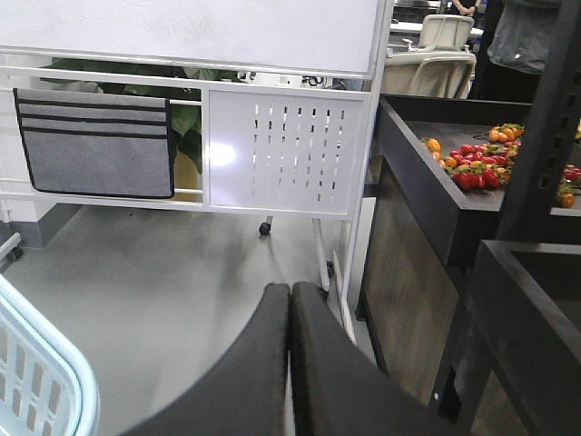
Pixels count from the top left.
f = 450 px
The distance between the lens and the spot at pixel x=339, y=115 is 115.4 cm.
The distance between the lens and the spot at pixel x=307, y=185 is 123.7 cm.
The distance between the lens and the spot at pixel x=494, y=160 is 97.7 cm.
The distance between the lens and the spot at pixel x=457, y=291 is 75.8 cm.
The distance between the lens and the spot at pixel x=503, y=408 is 59.4 cm.
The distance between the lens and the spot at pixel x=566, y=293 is 56.4 cm.
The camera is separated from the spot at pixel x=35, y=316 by 31.5 cm.
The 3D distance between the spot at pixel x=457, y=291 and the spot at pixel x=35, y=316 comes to 64.1 cm.
